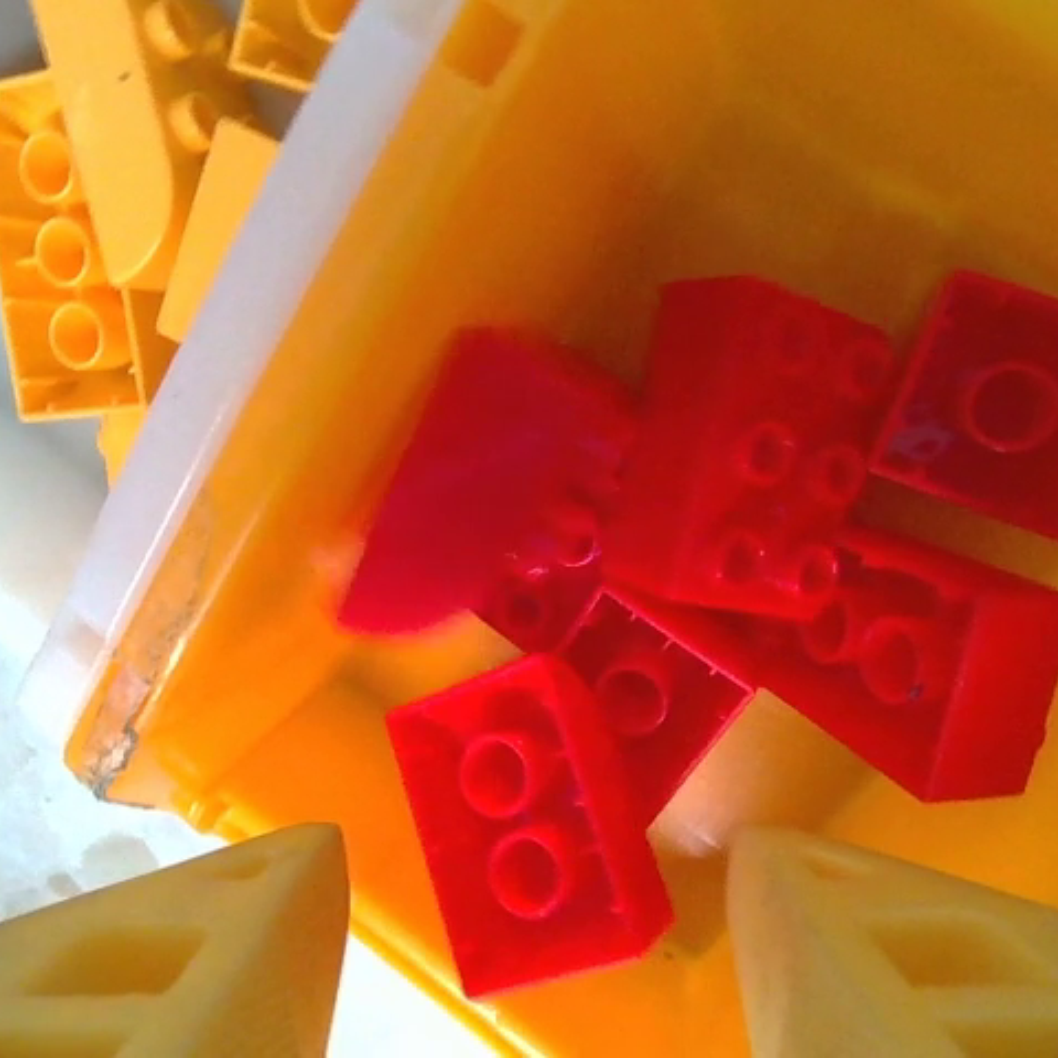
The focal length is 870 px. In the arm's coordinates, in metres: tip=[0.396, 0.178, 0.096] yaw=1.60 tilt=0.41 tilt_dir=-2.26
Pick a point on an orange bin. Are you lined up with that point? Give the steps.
Orange bin: pixel (554, 177)
Spot straight below the gripper: (638, 692)
Error right in the picture ≈ -0.007 m
Error up in the picture ≈ 0.076 m
Picture right, in the arm's axes = (cos(yaw), sin(yaw)) = (cos(1.60), sin(1.60)) = (-0.029, 1.000)
Picture up, in the arm's axes = (-sin(yaw), cos(yaw)) = (-1.000, -0.029)
Move = error right × picture right + error up × picture up = -0.007 × (-0.029, 1.000) + 0.076 × (-1.000, -0.029) = (-0.076, -0.009) m
Target = tip + move = (0.396, 0.178) + (-0.076, -0.009) = (0.320, 0.169) m
Distance to move = √((-0.076)² + (-0.009)²) = 0.077 m
Lined up (within 0.02 m)? 0.077 ≥ 0.02, so no
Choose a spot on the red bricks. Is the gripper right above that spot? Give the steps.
Red bricks: pixel (772, 508)
Spot straight below the gripper: (638, 692)
Error right in the picture ≈ 0.020 m
Error up in the picture ≈ 0.032 m
Picture right, in the arm's axes = (cos(yaw), sin(yaw)) = (cos(1.60), sin(1.60)) = (-0.029, 1.000)
Picture up, in the arm's axes = (-sin(yaw), cos(yaw)) = (-1.000, -0.029)
Move = error right × picture right + error up × picture up = 0.020 × (-0.029, 1.000) + 0.032 × (-1.000, -0.029) = (-0.033, 0.019) m
Target = tip + move = (0.396, 0.178) + (-0.033, 0.019) = (0.363, 0.197) m
Distance to move = √((-0.033)² + 0.019²) = 0.038 m
Lined up (within 0.02 m)? 0.038 ≥ 0.02, so no
